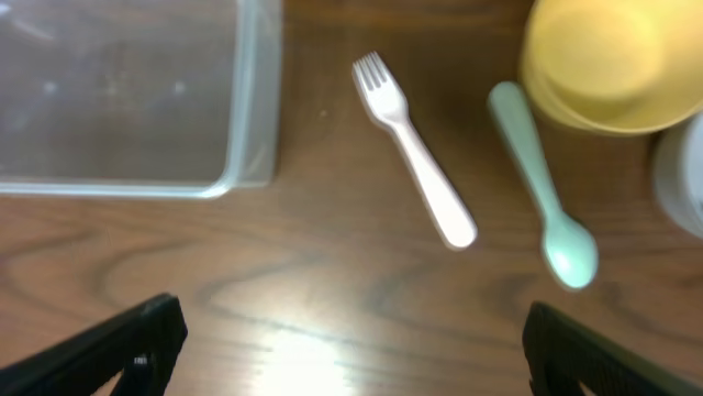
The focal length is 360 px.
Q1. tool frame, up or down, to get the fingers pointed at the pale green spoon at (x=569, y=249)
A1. Down.

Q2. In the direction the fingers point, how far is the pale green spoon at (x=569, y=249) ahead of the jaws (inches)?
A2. 6 in.

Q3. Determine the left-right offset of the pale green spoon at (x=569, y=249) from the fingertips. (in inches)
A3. Right: 6 in.

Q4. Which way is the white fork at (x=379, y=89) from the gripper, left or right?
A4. Right.

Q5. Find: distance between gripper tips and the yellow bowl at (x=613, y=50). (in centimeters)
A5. 29 cm.

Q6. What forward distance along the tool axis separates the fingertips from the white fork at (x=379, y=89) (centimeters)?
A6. 21 cm.

